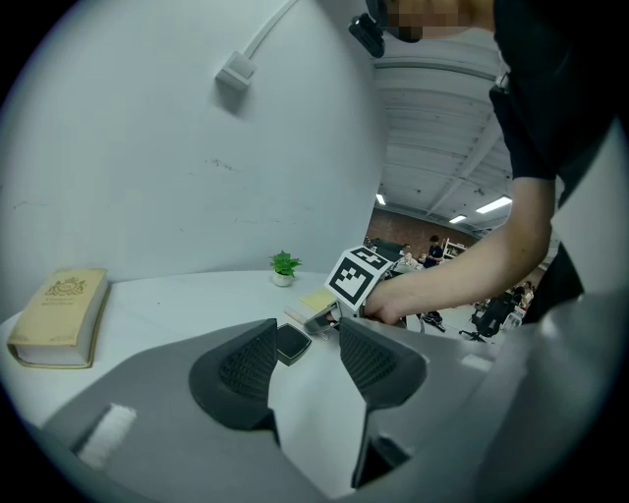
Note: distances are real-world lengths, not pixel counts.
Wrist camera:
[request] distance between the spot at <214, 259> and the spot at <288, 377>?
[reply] 391 mm.
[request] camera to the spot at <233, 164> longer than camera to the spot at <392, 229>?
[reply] Nope.
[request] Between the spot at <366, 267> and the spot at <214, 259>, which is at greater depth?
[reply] The spot at <214, 259>.
